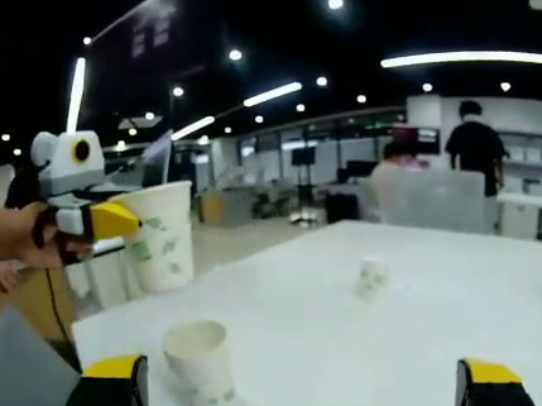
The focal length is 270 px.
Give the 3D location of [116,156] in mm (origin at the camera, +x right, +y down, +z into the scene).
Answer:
(-3863, -1293, 5894)

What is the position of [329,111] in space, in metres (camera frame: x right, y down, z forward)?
(1.253, -2.084, 5.731)

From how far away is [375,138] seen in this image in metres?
5.378

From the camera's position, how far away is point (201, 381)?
0.693 ft

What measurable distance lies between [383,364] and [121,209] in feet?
1.148

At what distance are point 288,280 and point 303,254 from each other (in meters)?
0.204

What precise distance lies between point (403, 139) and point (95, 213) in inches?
123.64

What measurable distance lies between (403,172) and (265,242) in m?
3.311

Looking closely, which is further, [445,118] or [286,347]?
[445,118]

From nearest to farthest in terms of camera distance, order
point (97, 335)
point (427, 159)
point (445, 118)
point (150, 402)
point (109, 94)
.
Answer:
point (150, 402) → point (97, 335) → point (109, 94) → point (427, 159) → point (445, 118)

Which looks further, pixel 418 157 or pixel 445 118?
pixel 445 118

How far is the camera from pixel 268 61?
3800mm

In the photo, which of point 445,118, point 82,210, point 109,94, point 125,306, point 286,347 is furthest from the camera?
point 445,118

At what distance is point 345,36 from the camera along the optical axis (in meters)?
3.026

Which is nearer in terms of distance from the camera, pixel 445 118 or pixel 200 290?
pixel 200 290

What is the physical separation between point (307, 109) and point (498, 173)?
4.654 meters

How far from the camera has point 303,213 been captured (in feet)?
18.178

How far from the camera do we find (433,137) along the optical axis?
8.734 feet

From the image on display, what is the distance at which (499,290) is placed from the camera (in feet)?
1.315

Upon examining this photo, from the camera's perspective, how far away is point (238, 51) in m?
2.925

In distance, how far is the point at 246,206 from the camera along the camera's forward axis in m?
5.824

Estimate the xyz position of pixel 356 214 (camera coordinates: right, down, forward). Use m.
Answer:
(1.436, 0.172, 4.348)

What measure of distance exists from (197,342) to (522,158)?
535.2 centimetres
